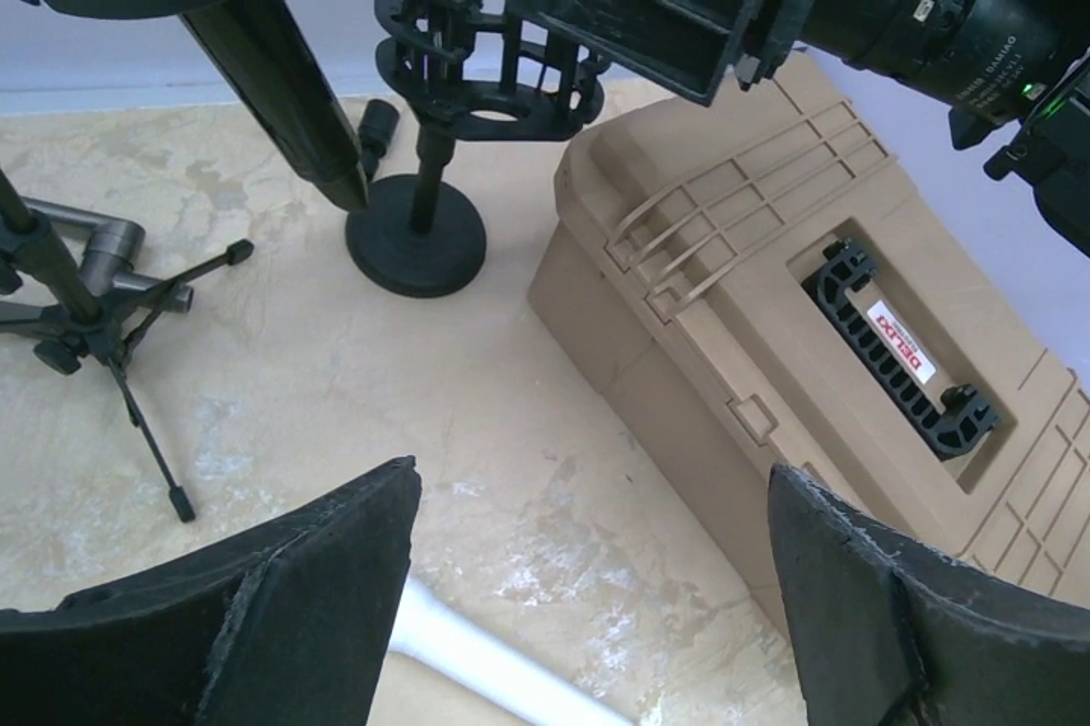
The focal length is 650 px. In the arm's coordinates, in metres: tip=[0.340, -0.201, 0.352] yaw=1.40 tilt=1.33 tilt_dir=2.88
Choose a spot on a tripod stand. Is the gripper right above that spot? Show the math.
Tripod stand: at (77, 325)
Where the gripper would land: (429, 613)
Gap right in the image ≈ -0.211 m
Gap up in the image ≈ 0.133 m
Image right, in the arm's axes = (cos(yaw), sin(yaw)) = (cos(1.40), sin(1.40)) = (0.170, 0.985)
Image up, in the arm's axes = (-sin(yaw), cos(yaw)) = (-0.985, 0.170)
Move = gap right × image right + gap up × image up = -0.211 × (0.170, 0.985) + 0.133 × (-0.985, 0.170) = (-0.167, -0.185) m
Target = tip + move = (0.340, -0.201) + (-0.167, -0.185) = (0.173, -0.386) m
Distance to move = √((-0.167)² + (-0.185)²) = 0.249 m
Lined up (within 0.02 m)? 0.249 ≥ 0.02, so no
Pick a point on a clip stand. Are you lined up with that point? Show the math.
Clip stand: at (417, 238)
Where the gripper would land: (429, 613)
Gap right in the image ≈ -0.047 m
Gap up in the image ≈ 0.279 m
Image right, in the arm's axes = (cos(yaw), sin(yaw)) = (cos(1.40), sin(1.40)) = (0.170, 0.985)
Image up, in the arm's axes = (-sin(yaw), cos(yaw)) = (-0.985, 0.170)
Move = gap right × image right + gap up × image up = -0.047 × (0.170, 0.985) + 0.279 × (-0.985, 0.170) = (-0.283, 0.001) m
Target = tip + move = (0.340, -0.201) + (-0.283, 0.001) = (0.057, -0.200) m
Distance to move = √((-0.283)² + 0.001²) = 0.283 m
Lined up (within 0.02 m)? 0.283 ≥ 0.02, so no
